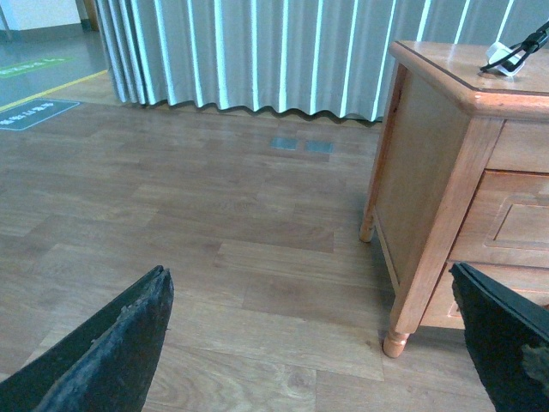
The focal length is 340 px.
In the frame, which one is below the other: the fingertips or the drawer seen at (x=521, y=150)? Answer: the fingertips
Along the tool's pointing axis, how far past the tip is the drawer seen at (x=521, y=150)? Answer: 30.2 centimeters
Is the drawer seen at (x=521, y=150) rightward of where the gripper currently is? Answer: yes
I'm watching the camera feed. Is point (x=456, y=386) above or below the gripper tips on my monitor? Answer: below
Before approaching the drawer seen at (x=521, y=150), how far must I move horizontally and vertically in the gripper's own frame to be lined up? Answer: right by 28.1 centimeters, then down by 7.1 centimeters
